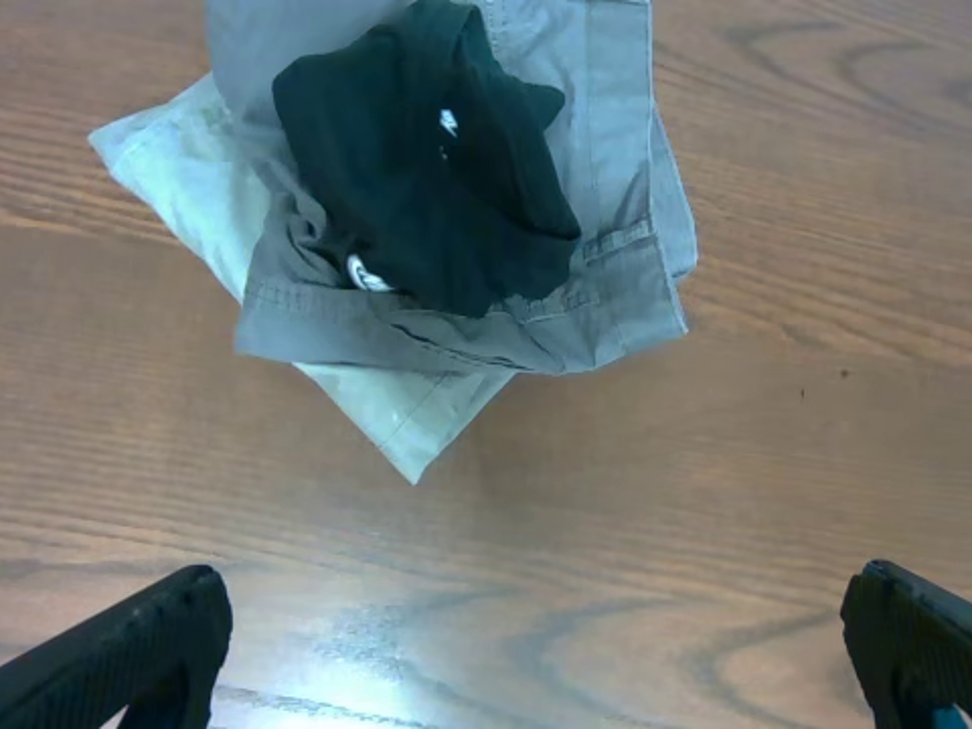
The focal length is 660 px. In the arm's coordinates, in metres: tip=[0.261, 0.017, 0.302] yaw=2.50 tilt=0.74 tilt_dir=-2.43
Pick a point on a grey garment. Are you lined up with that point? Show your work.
Grey garment: pixel (596, 304)
Where the gripper would land, going straight down: (433, 553)
Offset right in the image ≈ 0.081 m
Offset up in the image ≈ 0.138 m
Image right, in the arm's axes = (cos(yaw), sin(yaw)) = (cos(2.50), sin(2.50)) = (-0.801, 0.598)
Image up, in the arm's axes = (-sin(yaw), cos(yaw)) = (-0.598, -0.801)
Move = offset right × image right + offset up × image up = 0.081 × (-0.801, 0.598) + 0.138 × (-0.598, -0.801) = (-0.147, -0.062) m
New position = tip + move = (0.261, 0.017) + (-0.147, -0.062) = (0.114, -0.045) m
Distance to move = √((-0.147)² + (-0.062)²) = 0.160 m
Lined up (within 0.02 m)? 0.160 ≥ 0.02, so no
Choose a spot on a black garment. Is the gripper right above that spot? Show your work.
Black garment: pixel (426, 173)
Where the gripper would land, going straight down: (433, 553)
Offset right in the image ≈ -0.018 m
Offset up in the image ≈ 0.193 m
Image right, in the arm's axes = (cos(yaw), sin(yaw)) = (cos(2.50), sin(2.50)) = (-0.801, 0.598)
Image up, in the arm's axes = (-sin(yaw), cos(yaw)) = (-0.598, -0.801)
Move = offset right × image right + offset up × image up = -0.018 × (-0.801, 0.598) + 0.193 × (-0.598, -0.801) = (-0.101, -0.165) m
New position = tip + move = (0.261, 0.017) + (-0.101, -0.165) = (0.160, -0.148) m
Distance to move = √((-0.101)² + (-0.165)²) = 0.193 m
Lined up (within 0.02 m)? 0.193 ≥ 0.02, so no
